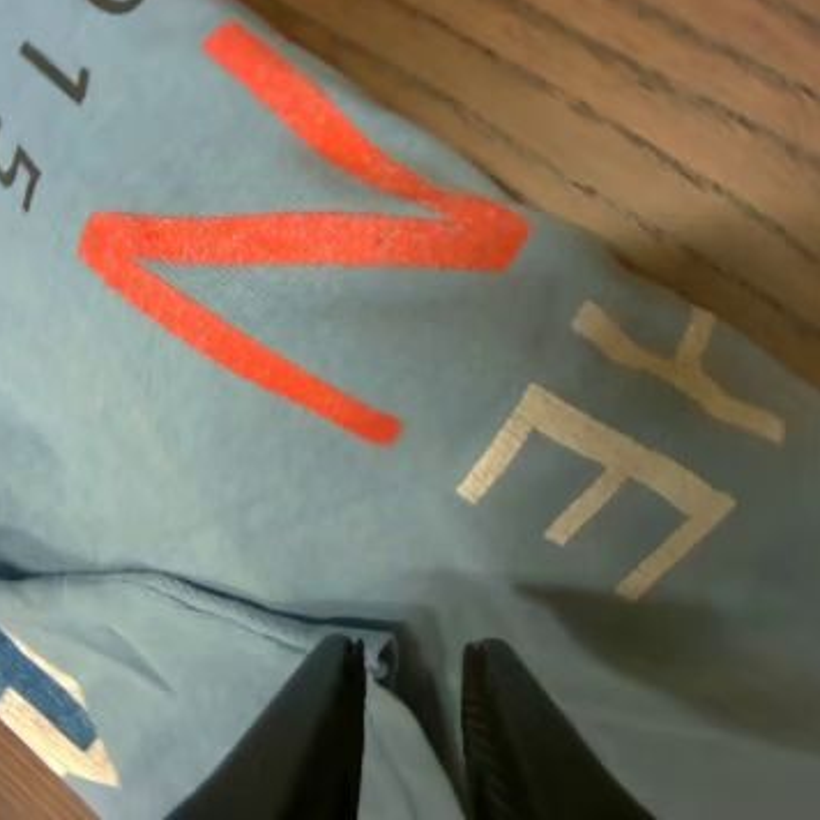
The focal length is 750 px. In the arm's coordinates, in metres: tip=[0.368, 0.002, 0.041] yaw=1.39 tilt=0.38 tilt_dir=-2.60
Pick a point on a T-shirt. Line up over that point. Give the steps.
T-shirt: at (203, 397)
Spot straight below the gripper: (446, 604)
Offset right in the picture ≈ -0.036 m
Offset up in the picture ≈ 0.033 m
Picture right, in the arm's axes = (cos(yaw), sin(yaw)) = (cos(1.39), sin(1.39)) = (0.180, 0.984)
Picture up, in the arm's axes = (-sin(yaw), cos(yaw)) = (-0.984, 0.180)
Move = offset right · picture right + offset up · picture up = -0.036 · (0.180, 0.984) + 0.033 · (-0.984, 0.180) = (-0.039, -0.029) m
New position = tip + move = (0.368, 0.002) + (-0.039, -0.029) = (0.329, -0.027) m
Distance to move = √((-0.039)² + (-0.029)²) = 0.049 m
Already lined up (within 0.02 m)? 0.049 ≥ 0.02, so no
